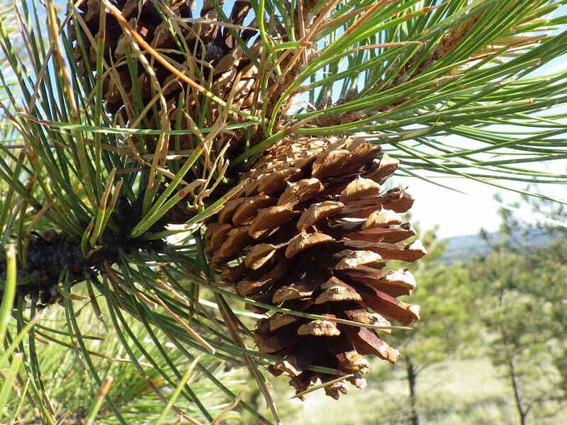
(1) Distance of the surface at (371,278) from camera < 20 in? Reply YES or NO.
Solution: YES
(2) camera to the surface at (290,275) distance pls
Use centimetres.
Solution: 23.9 cm
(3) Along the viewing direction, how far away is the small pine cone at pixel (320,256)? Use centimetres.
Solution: 24.0 cm
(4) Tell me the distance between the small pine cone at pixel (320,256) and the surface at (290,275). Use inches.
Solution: 0.5 in
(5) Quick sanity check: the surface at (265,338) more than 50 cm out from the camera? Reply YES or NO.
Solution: NO
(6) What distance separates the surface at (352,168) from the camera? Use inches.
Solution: 9.4 in
